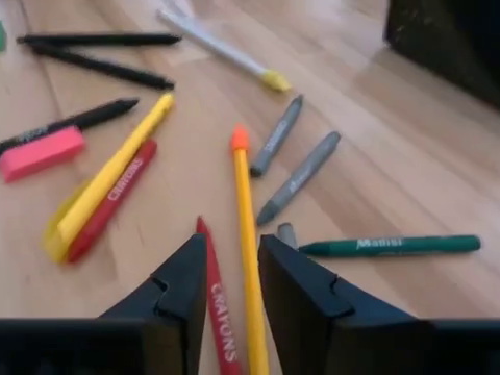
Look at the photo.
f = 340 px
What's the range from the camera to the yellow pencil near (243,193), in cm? 18.1 centimeters
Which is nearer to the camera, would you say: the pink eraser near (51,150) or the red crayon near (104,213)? The red crayon
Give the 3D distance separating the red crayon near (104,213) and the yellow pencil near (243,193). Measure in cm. 7.3 centimeters
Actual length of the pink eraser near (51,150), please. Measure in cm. 5.0 centimeters
